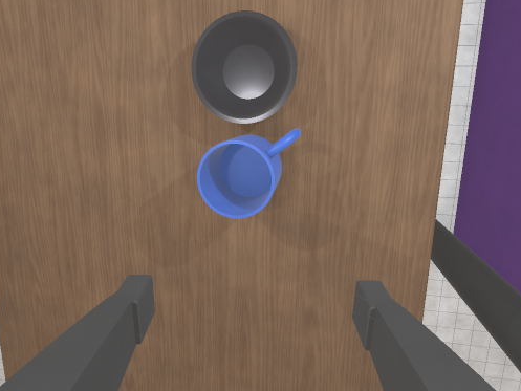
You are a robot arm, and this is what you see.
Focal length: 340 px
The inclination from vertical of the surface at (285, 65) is 35 degrees.
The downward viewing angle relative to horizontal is 74 degrees.
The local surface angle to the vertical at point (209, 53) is 35 degrees.
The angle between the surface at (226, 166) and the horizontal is 0 degrees.
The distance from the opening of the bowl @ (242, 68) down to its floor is 3 cm.
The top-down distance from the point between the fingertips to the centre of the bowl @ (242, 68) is 13 cm.
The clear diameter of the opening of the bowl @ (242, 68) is 10 cm.
